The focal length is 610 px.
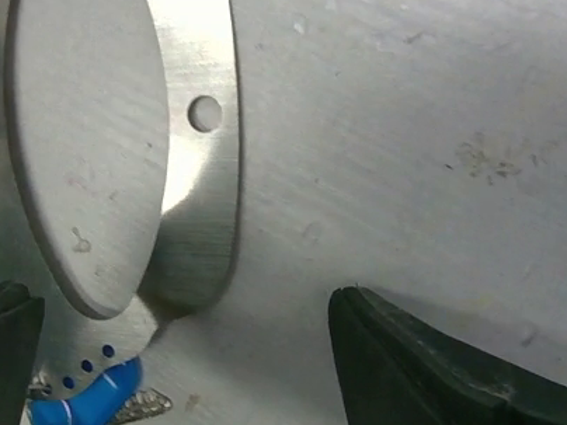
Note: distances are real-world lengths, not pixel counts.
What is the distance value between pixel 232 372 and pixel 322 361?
1.03 inches

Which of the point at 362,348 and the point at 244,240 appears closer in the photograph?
the point at 362,348

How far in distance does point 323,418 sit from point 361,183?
0.065 m

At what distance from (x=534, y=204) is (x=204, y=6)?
0.088 m

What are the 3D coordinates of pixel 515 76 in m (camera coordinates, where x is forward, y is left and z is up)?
(0.135, -0.048, 0.028)

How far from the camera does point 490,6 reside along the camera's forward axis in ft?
0.437

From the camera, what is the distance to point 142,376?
17.8 centimetres

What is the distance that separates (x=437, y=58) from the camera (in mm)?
138

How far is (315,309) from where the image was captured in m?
0.159

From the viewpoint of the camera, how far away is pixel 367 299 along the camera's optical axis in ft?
0.428

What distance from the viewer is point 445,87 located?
0.456 feet

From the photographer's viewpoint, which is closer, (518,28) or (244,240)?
(518,28)

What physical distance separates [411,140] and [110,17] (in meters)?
0.083

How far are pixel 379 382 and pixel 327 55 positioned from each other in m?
0.074

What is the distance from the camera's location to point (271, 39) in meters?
0.146

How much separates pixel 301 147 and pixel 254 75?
2.1cm

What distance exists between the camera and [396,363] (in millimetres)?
104

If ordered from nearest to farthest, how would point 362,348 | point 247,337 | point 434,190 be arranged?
point 362,348
point 434,190
point 247,337

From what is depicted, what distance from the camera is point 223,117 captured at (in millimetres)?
154

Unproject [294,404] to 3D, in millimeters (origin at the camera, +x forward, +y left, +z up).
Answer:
(167, -2, -52)

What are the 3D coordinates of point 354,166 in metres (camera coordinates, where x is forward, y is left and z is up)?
(0.148, -0.016, 0.011)

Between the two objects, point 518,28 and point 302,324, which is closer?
point 518,28

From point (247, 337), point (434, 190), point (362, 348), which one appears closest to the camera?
point (362, 348)
